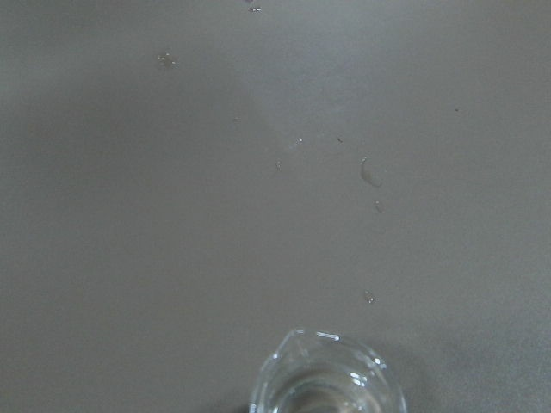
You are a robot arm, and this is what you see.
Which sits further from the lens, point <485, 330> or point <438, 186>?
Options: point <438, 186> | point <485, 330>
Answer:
point <438, 186>
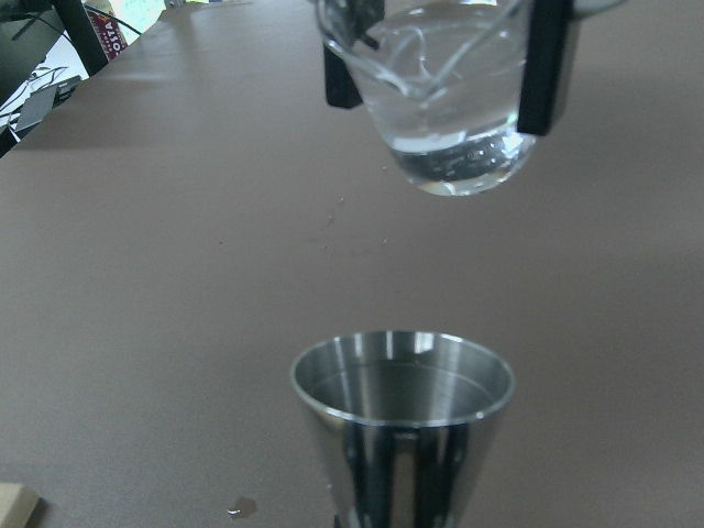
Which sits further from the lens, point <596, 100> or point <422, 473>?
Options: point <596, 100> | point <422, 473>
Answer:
point <596, 100>
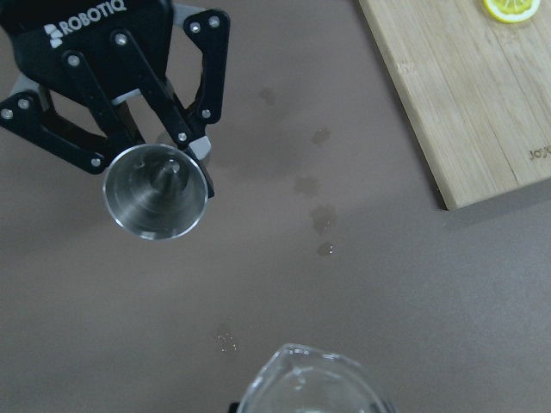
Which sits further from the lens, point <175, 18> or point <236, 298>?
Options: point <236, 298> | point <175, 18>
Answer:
point <236, 298>
